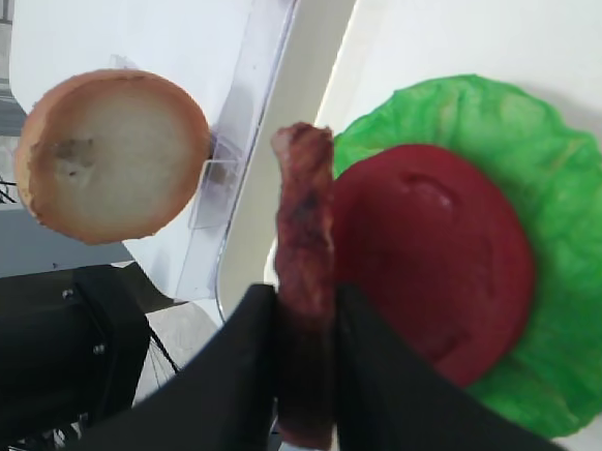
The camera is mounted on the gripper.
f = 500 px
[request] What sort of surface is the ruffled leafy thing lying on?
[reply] A plain white surface
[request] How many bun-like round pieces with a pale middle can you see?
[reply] There is one.
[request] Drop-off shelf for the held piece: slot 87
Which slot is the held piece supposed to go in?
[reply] Slot 87
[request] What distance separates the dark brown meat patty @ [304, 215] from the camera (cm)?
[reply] 10.8
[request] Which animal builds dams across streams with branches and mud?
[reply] The beaver
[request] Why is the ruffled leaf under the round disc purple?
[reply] It's green, not purple
